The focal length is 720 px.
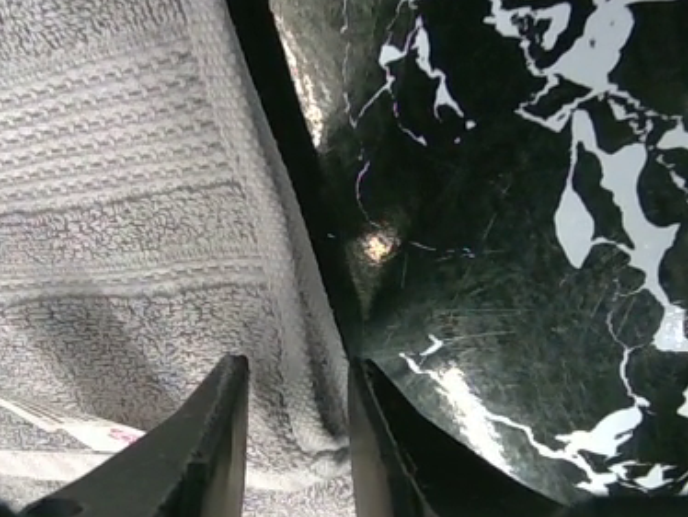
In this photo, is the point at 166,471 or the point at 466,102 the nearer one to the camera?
the point at 166,471

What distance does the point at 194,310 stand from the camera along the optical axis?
152 mm

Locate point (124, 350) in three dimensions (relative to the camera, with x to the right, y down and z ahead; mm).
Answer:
(-51, 21, 162)

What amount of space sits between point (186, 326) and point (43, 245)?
35 millimetres

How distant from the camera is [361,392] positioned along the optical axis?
0.12 m

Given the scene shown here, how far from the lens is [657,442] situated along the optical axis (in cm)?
15.6

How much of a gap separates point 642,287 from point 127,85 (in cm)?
10.0

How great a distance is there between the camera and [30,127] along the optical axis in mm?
134

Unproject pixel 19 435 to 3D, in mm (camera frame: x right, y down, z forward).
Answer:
(-88, 48, 188)

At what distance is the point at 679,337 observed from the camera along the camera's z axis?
13.9 cm

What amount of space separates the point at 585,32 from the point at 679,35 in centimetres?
1.3

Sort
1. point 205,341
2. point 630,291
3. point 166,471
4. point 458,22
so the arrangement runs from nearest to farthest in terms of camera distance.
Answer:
point 166,471, point 458,22, point 630,291, point 205,341

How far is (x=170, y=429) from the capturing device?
103 mm

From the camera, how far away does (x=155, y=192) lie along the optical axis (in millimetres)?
137

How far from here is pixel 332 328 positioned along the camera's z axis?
153 millimetres

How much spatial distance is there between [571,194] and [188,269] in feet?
0.24

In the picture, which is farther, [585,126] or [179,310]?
[179,310]

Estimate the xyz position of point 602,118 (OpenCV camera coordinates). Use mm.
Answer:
(41, -22, 119)

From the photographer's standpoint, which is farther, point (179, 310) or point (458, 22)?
point (179, 310)

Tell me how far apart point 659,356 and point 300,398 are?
75 millimetres

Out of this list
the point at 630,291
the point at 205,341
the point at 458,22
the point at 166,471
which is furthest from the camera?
the point at 205,341

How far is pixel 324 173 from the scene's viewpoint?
135 millimetres

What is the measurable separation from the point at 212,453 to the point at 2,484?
144 millimetres
